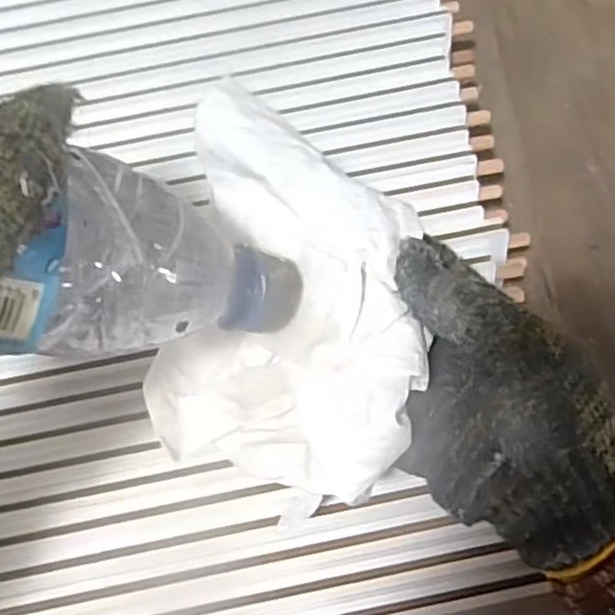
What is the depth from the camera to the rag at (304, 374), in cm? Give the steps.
Opposite edges: (256, 97), (185, 465)
Physical size parallel to the image plane ≈ 15.2 cm
Size in the image = √((256 − 185)² + (465 − 97)²) = 375 px
Focal length ≈ 720 px
Distance from the camera = focal length × physical size / size in the image = 720 × 15.2 / 375 = 29.2 cm
